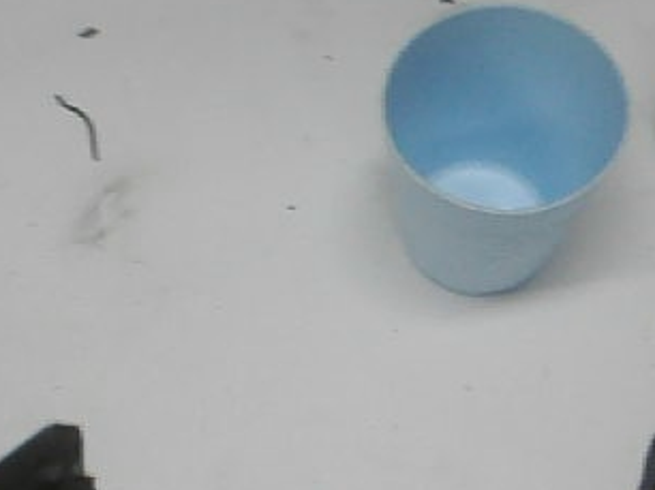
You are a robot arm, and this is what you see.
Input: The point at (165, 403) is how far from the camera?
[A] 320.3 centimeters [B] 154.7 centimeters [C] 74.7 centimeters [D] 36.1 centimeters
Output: [D] 36.1 centimeters
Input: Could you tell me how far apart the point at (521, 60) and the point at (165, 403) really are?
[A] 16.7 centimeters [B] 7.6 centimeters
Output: [A] 16.7 centimeters
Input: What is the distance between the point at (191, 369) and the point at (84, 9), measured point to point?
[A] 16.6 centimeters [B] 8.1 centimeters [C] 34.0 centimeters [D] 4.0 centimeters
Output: [A] 16.6 centimeters
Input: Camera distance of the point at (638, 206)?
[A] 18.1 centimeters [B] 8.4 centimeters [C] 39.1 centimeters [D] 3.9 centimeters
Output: [C] 39.1 centimeters
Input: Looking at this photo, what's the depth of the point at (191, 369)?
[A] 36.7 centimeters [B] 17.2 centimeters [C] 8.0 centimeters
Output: [A] 36.7 centimeters
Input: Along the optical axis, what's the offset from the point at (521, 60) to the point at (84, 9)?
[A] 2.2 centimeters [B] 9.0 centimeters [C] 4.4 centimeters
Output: [B] 9.0 centimeters
